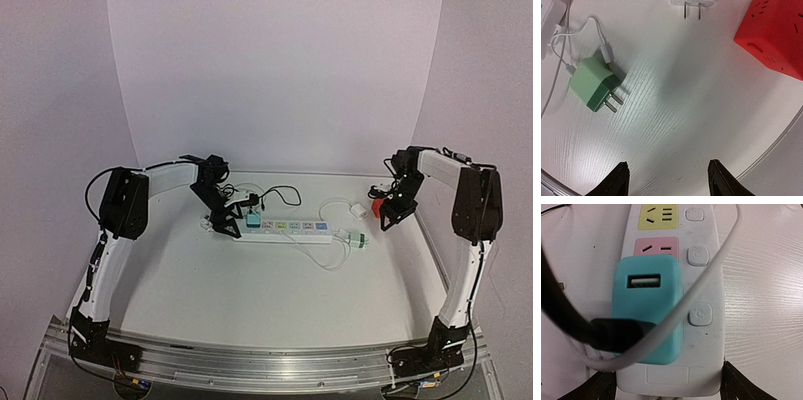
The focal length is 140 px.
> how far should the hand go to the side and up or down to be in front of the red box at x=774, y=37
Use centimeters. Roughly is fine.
Lining up the fingers on the red box at x=774, y=37 means moving them 7 centimetres to the right and 9 centimetres up.
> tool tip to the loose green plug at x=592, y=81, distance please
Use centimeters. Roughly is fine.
Straight-line range from the fingertips to the loose green plug at x=592, y=81: 11 centimetres.
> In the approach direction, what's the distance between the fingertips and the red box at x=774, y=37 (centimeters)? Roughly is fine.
Depth-wise, along the approach, the red box at x=774, y=37 lies in front of the fingers by 2 centimetres.
